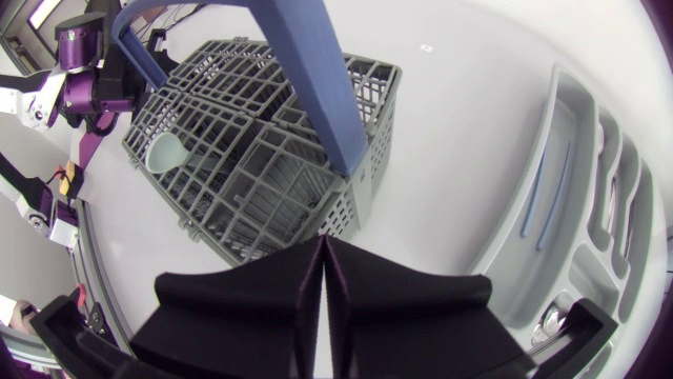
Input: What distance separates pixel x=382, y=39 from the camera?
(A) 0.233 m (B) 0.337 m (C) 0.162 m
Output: (B)
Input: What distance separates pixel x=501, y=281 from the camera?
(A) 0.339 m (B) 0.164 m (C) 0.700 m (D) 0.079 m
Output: (B)
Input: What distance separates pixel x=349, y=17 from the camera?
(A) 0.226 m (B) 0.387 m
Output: (B)
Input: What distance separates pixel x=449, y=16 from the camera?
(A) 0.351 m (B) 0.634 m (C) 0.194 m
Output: (A)
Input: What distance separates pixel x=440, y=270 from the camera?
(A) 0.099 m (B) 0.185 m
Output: (B)
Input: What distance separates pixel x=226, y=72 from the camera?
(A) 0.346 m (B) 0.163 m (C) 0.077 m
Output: (B)
